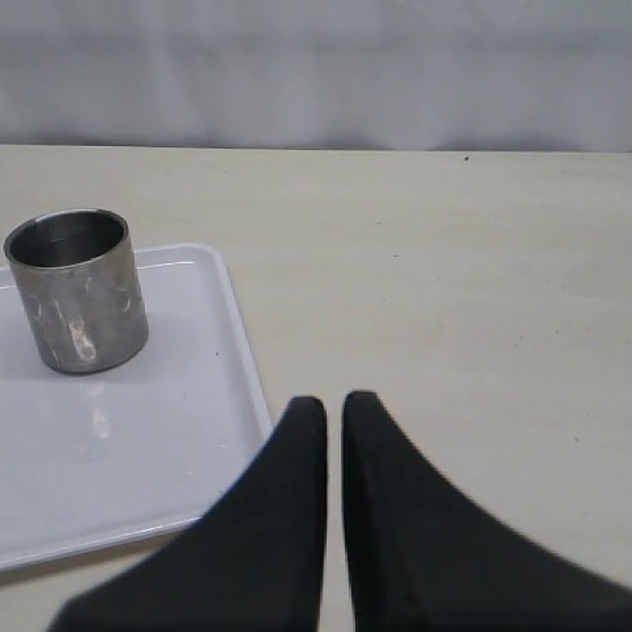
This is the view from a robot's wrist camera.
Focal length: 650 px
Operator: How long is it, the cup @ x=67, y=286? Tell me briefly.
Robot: 10.8 centimeters end to end.
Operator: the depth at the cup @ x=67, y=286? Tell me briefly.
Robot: 37.7 centimeters, roughly.
